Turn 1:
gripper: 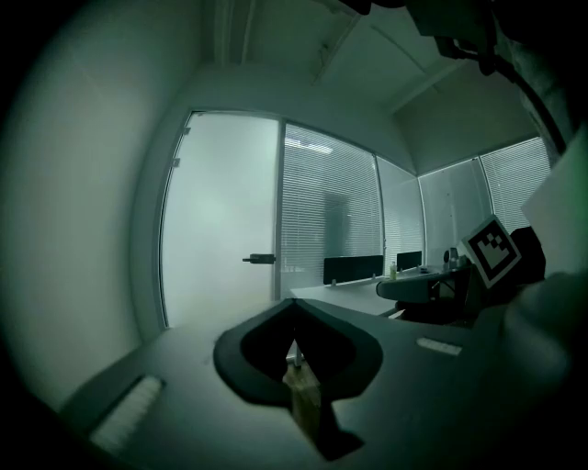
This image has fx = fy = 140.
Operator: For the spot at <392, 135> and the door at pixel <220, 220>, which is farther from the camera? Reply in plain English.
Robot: Of the spot at <392, 135> and the door at pixel <220, 220>, the more distant from the viewpoint is the spot at <392, 135>.
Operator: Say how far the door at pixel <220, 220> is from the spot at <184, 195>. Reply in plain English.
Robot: From the door at pixel <220, 220> to the spot at <184, 195> it is 35.5 centimeters.
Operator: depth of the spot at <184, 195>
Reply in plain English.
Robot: Looking through the camera, the spot at <184, 195> is about 87.1 centimeters away.
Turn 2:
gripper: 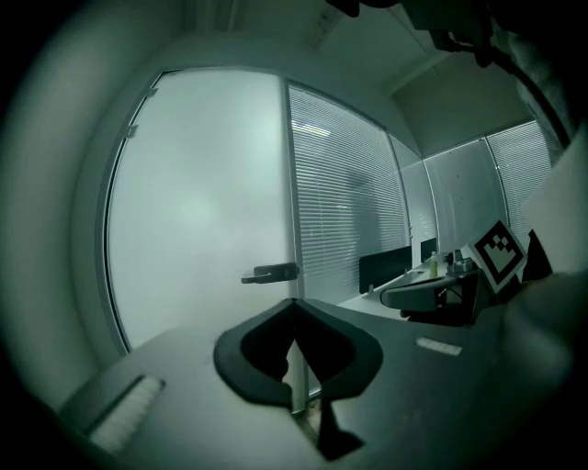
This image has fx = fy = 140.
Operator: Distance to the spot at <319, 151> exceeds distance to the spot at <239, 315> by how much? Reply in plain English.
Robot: Relative to the spot at <239, 315>, the spot at <319, 151> is further back by 25.2 centimeters.
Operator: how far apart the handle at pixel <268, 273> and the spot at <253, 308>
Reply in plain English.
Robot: Straight-line distance, the handle at pixel <268, 273> to the spot at <253, 308>: 21.3 centimeters.
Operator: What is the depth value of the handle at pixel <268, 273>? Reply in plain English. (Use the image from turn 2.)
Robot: Looking through the camera, the handle at pixel <268, 273> is about 50.9 centimeters away.
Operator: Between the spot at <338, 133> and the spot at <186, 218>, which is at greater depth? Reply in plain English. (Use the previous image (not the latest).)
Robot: Measured from the camera, the farther of the spot at <338, 133> and the spot at <186, 218> is the spot at <338, 133>.
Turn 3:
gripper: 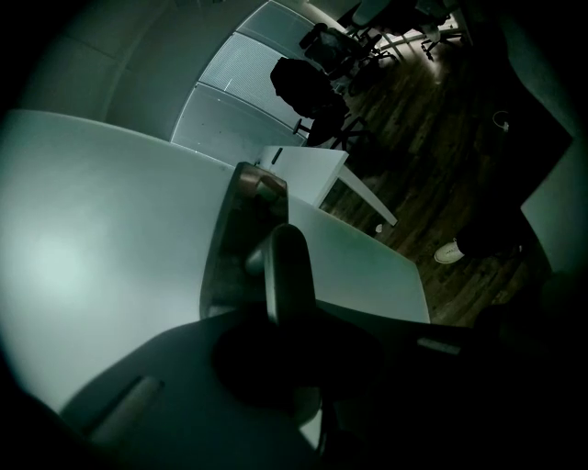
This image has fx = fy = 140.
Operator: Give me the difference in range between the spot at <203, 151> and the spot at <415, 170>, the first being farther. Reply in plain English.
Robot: Along the depth axis, the spot at <203, 151> lies beyond the spot at <415, 170> by 114.8 centimeters.
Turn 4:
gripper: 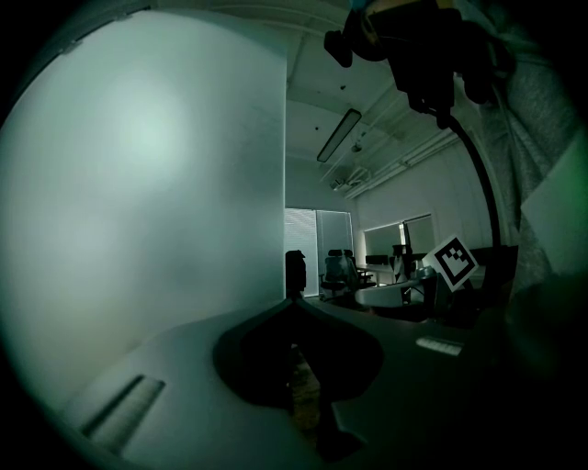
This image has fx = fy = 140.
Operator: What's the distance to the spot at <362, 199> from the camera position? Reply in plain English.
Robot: Seen from the camera, the spot at <362, 199> lies at a depth of 385.4 centimeters.
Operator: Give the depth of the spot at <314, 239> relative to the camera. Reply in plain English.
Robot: The z-distance from the camera to the spot at <314, 239> is 350.6 centimeters.
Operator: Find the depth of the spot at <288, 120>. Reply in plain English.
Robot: The spot at <288, 120> appears at a camera distance of 232.2 centimeters.
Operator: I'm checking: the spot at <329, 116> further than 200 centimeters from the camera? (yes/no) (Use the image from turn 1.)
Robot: no
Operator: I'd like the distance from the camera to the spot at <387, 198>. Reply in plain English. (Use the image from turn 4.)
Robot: The depth of the spot at <387, 198> is 309.5 centimeters.
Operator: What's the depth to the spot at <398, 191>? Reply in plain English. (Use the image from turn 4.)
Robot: The depth at the spot at <398, 191> is 279.4 centimeters.
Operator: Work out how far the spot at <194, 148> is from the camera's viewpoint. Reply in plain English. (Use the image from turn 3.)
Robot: The depth of the spot at <194, 148> is 186.2 centimeters.
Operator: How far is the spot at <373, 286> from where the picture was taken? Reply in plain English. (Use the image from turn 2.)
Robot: Seen from the camera, the spot at <373, 286> lies at a depth of 80.2 centimeters.
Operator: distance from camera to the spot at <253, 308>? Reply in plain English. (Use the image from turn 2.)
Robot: The spot at <253, 308> appears at a camera distance of 55.9 centimeters.
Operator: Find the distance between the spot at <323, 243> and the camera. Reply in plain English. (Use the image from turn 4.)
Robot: The camera is separated from the spot at <323, 243> by 354.7 centimeters.
